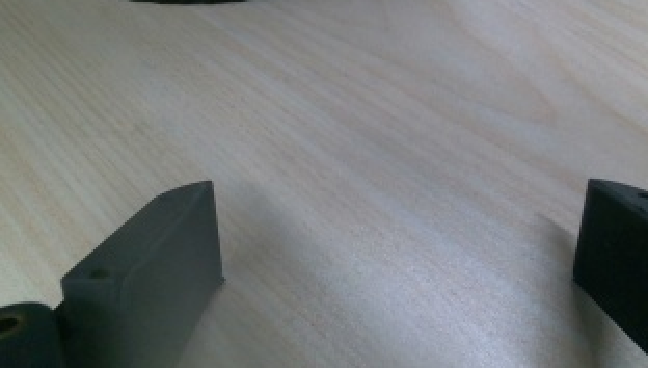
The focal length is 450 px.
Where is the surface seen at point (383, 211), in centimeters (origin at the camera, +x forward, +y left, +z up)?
(11.0, -1.5, -0.7)

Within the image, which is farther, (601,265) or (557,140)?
(557,140)

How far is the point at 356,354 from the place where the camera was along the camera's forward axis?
0.095 meters

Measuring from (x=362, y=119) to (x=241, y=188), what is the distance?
3.7 centimetres

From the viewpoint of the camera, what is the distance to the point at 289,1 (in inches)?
5.76

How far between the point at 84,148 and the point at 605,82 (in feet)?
0.479

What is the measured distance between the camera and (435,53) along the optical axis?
13.2cm

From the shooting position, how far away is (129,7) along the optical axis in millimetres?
150

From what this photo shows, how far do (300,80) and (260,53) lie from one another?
0.016 metres

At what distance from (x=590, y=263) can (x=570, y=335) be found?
21 mm

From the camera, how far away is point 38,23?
0.489 ft

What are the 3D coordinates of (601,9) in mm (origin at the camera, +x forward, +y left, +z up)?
(136, -88, 56)

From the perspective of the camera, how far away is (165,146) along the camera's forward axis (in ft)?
0.405

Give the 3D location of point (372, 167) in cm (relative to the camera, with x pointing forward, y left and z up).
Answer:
(11.6, -1.3, 0.4)

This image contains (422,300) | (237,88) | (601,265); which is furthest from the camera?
(237,88)

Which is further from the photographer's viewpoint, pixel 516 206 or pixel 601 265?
pixel 516 206

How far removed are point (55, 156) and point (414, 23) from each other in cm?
10.9

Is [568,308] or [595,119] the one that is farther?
[595,119]

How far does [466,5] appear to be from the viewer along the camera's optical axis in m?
0.140

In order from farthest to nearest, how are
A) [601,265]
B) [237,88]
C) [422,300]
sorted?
[237,88] → [422,300] → [601,265]

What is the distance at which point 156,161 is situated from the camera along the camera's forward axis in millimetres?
122

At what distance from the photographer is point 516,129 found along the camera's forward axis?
11.8 centimetres

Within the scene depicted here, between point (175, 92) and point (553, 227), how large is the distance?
4.23 inches
